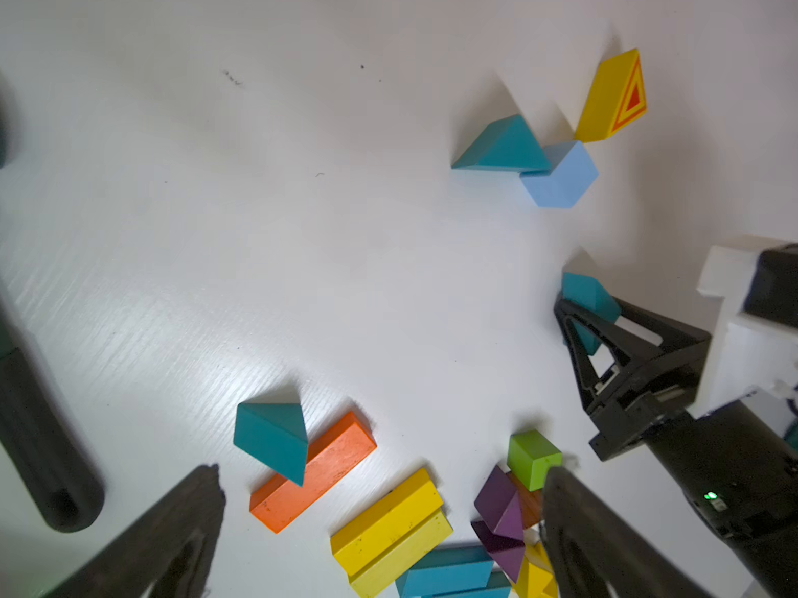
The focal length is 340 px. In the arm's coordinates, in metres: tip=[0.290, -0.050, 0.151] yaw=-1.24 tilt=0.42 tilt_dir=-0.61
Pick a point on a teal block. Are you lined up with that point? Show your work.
Teal block: at (503, 147)
Where the gripper would land: (308, 325)
Offset right in the image ≈ 0.114 m
Offset up in the image ≈ 0.101 m
Image right, in the arm's axes = (cos(yaw), sin(yaw)) = (cos(-1.24), sin(-1.24)) = (0.325, -0.946)
Image up, in the arm's axes = (-sin(yaw), cos(yaw)) = (0.946, 0.325)
Move = offset right × image right + offset up × image up = 0.114 × (0.325, -0.946) + 0.101 × (0.946, 0.325) = (0.133, -0.075) m
Target = tip + move = (0.290, -0.050) + (0.133, -0.075) = (0.423, -0.125) m
Length of the move = √(0.133² + (-0.075)²) = 0.153 m
Lined up (within 0.02 m)? 0.153 ≥ 0.02, so no
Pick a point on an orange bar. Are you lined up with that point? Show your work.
Orange bar: at (278, 503)
Where the gripper would land: (308, 325)
Offset right in the image ≈ -0.026 m
Offset up in the image ≈ -0.113 m
Image right, in the arm's axes = (cos(yaw), sin(yaw)) = (cos(-1.24), sin(-1.24)) = (0.325, -0.946)
Image up, in the arm's axes = (-sin(yaw), cos(yaw)) = (0.946, 0.325)
Move = offset right × image right + offset up × image up = -0.026 × (0.325, -0.946) + (-0.113) × (0.946, 0.325) = (-0.115, -0.012) m
Target = tip + move = (0.290, -0.050) + (-0.115, -0.012) = (0.175, -0.062) m
Length of the move = √((-0.115)² + (-0.012)²) = 0.116 m
Lined up (within 0.02 m)? 0.116 ≥ 0.02, so no
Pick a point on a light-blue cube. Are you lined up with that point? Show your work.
Light-blue cube: at (558, 186)
Where the gripper would land: (308, 325)
Offset right in the image ≈ 0.158 m
Offset up in the image ≈ 0.082 m
Image right, in the arm's axes = (cos(yaw), sin(yaw)) = (cos(-1.24), sin(-1.24)) = (0.325, -0.946)
Image up, in the arm's axes = (-sin(yaw), cos(yaw)) = (0.946, 0.325)
Move = offset right × image right + offset up × image up = 0.158 × (0.325, -0.946) + 0.082 × (0.946, 0.325) = (0.129, -0.123) m
Target = tip + move = (0.290, -0.050) + (0.129, -0.123) = (0.419, -0.173) m
Length of the move = √(0.129² + (-0.123)²) = 0.178 m
Lined up (within 0.02 m)? 0.178 ≥ 0.02, so no
